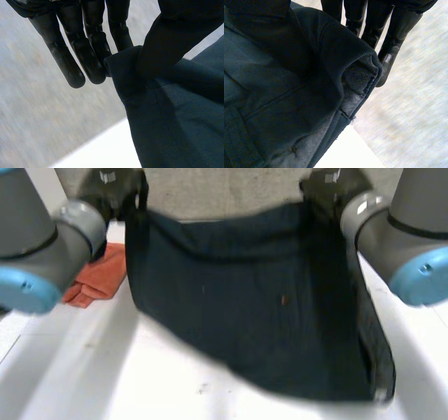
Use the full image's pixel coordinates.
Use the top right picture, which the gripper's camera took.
How far away does the spot at (354, 157) sit from the point where this was shot? Round it. -> 0.52 m
I want to know how far the spot at (414, 93) is from the camera. Round it. -> 0.52 m
Compute the norm of the vector from the spot at (354, 157) to the spot at (404, 140). Round it. -> 0.21 m
Which is the more distant of the spot at (385, 120) and the spot at (336, 149)? -> the spot at (385, 120)
Estimate how far from the lens the spot at (400, 98) is. Round it. -> 0.54 m
Any idea how far the spot at (385, 120) is from the spot at (417, 147)? Round it. -> 0.15 m
I need the actual distance from the spot at (414, 93) to the spot at (400, 98), not the on-screen one. Round it. -> 0.06 m
